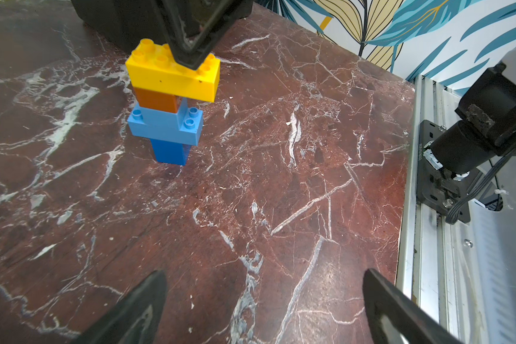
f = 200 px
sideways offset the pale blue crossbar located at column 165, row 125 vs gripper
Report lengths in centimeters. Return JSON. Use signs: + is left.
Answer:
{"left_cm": 9.3}
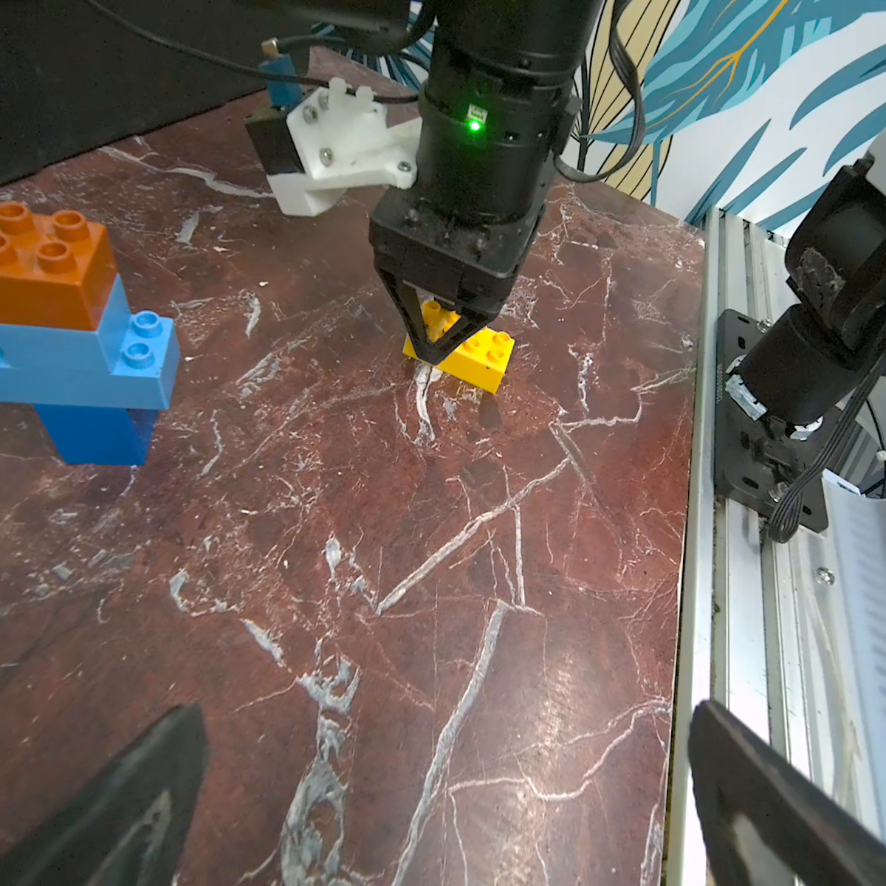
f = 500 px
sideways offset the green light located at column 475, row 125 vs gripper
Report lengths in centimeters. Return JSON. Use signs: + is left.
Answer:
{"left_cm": -1.3}
